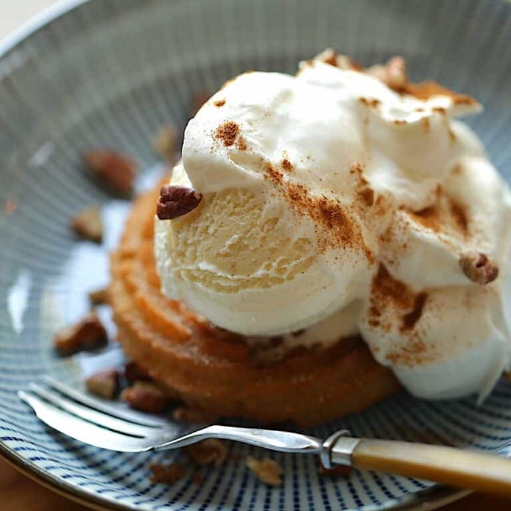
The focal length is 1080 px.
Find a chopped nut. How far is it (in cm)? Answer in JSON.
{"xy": [81, 336], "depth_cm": 28.8}
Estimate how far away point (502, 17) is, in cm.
31.9
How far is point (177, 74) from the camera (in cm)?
34.2
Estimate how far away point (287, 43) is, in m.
0.344
